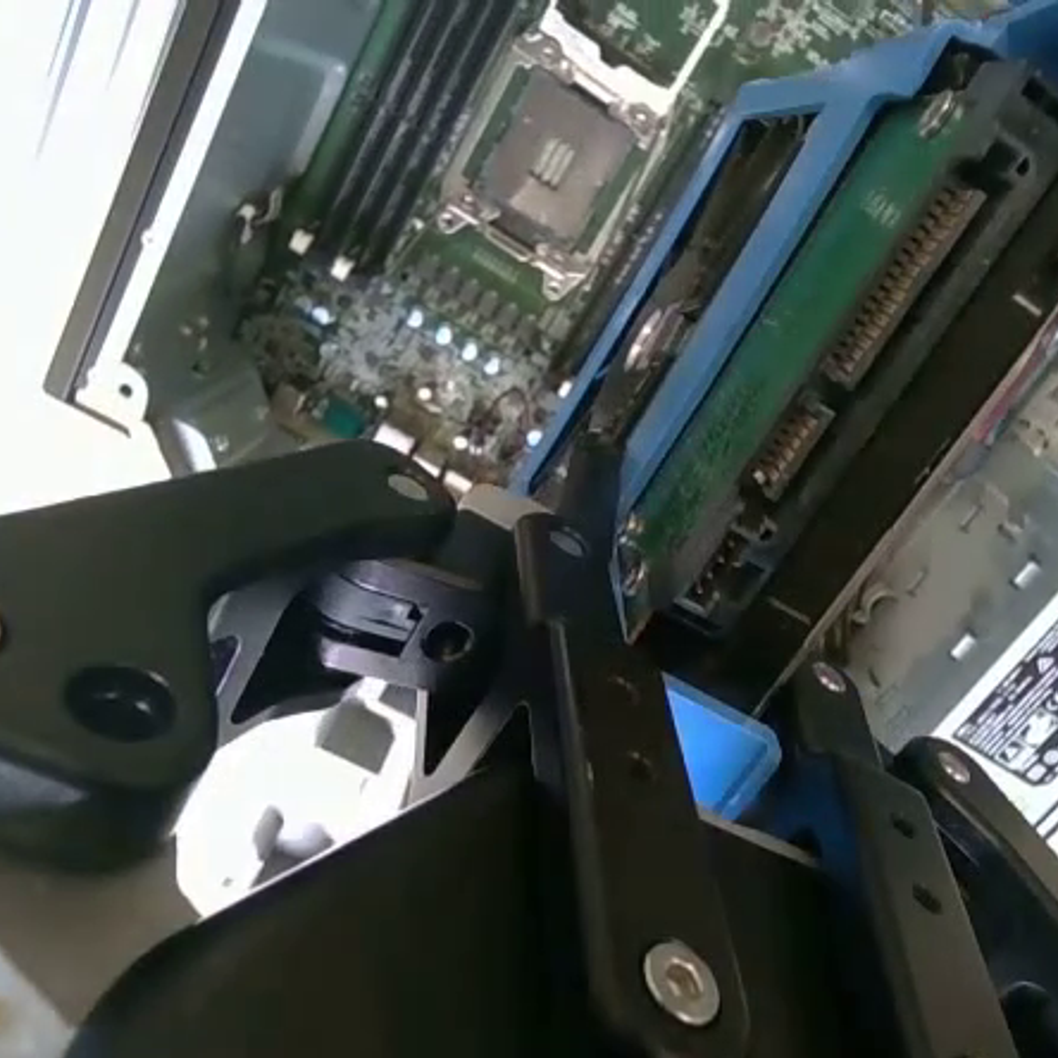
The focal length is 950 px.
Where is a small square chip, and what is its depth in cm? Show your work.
Pixel: (561, 153)
Endpoints: (513, 230), (587, 99)
Span in the image = √((587 - 513)² + (230 - 99)²) = 150 px
True span ≈ 6.6 cm
Depth = focal length · true span / span in the image = 950 · 6.6 / 150 = 41.8 cm
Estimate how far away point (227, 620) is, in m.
0.092
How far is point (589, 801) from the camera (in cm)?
7.8
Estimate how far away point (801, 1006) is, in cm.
7.9
